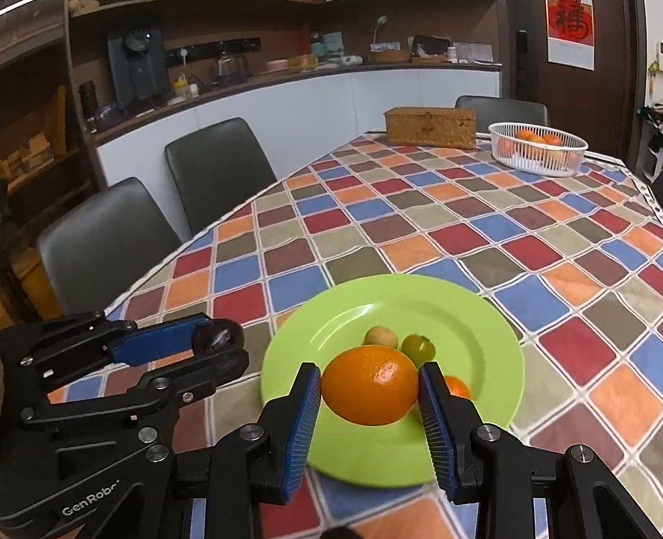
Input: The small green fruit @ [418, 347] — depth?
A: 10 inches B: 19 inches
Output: A
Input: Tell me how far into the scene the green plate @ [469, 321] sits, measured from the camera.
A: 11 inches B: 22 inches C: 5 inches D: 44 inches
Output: A
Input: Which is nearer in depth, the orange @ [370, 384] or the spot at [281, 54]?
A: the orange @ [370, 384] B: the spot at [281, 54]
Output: A
